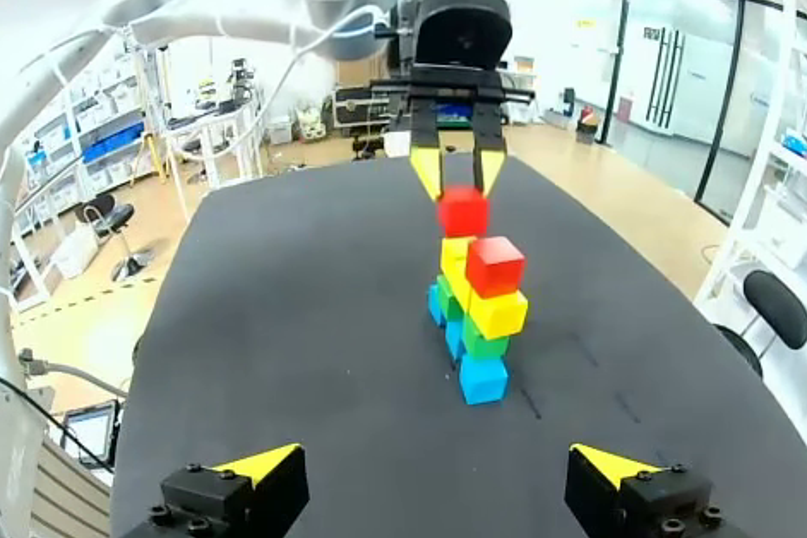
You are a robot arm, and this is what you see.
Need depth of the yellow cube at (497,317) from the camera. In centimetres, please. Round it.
25 centimetres
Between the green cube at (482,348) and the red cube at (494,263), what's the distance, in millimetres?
73 millimetres
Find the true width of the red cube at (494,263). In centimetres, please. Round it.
4 centimetres
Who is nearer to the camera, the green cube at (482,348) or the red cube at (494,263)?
the red cube
